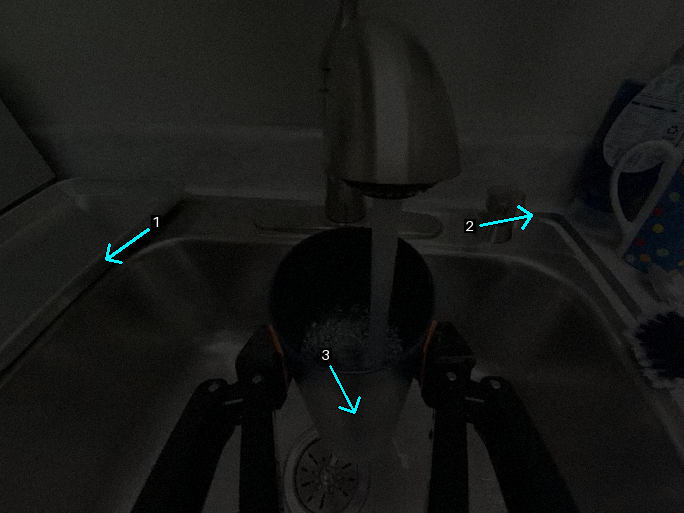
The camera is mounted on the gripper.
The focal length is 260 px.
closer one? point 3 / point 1 point 3
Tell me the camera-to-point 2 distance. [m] Maybe 0.374 metres.
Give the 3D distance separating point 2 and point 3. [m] It's about 0.396 metres.
